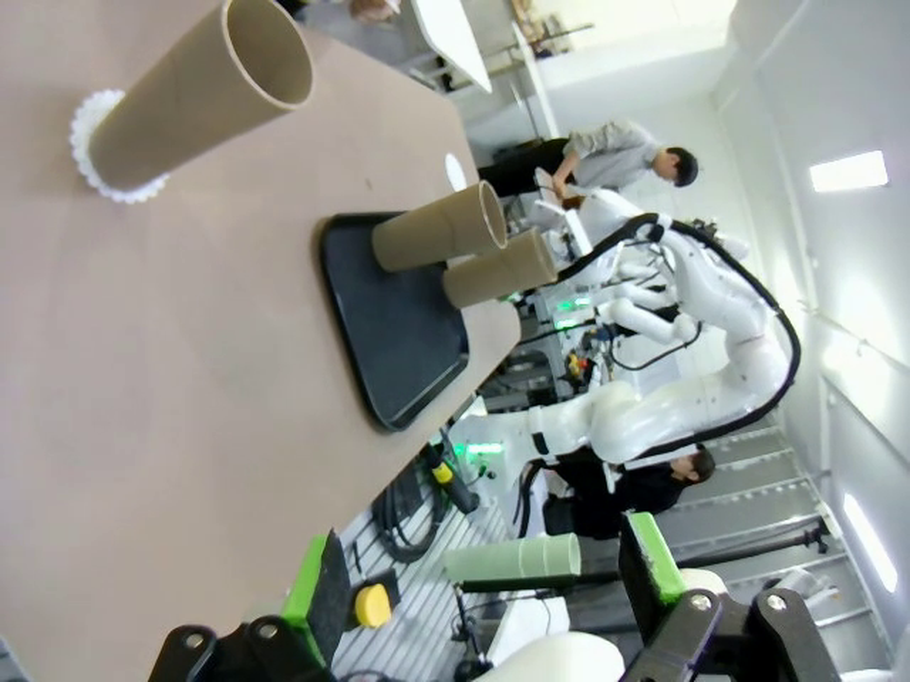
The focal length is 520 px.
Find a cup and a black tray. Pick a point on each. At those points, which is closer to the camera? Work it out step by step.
Cup: at (462, 223), depth ≈ 59.4 cm
Black tray: at (403, 330), depth ≈ 68.5 cm
Depths: 59.4 < 68.5
Closer: cup
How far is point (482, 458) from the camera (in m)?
1.103
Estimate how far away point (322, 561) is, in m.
0.120
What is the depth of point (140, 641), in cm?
25.4
